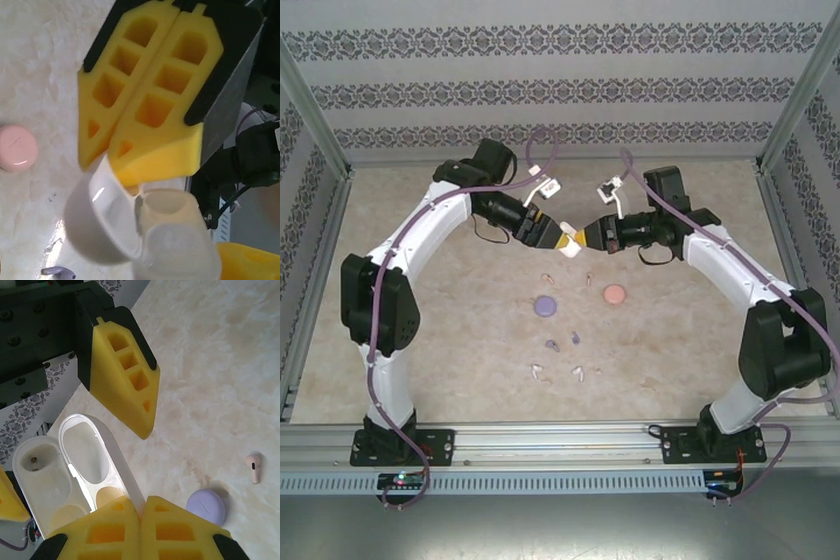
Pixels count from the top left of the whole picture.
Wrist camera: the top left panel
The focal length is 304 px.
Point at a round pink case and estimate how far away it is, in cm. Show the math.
Location: (14, 148)
Edge pixels: (13, 124), (13, 171)
Size in pixels = 171 − 124 = 47 px
Physical size ≈ 4.9 cm
Distance = focal length × physical size ÷ size in pixels = 304 × 4.9 ÷ 47 = 31.7 cm
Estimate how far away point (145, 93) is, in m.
0.100
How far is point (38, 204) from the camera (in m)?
0.325
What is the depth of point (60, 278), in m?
0.312
